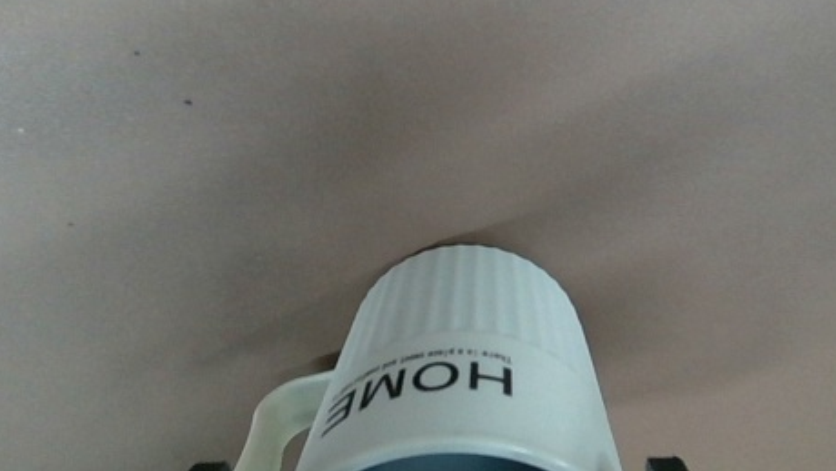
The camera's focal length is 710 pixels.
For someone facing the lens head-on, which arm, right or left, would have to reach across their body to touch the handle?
left
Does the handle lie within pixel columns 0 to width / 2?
yes
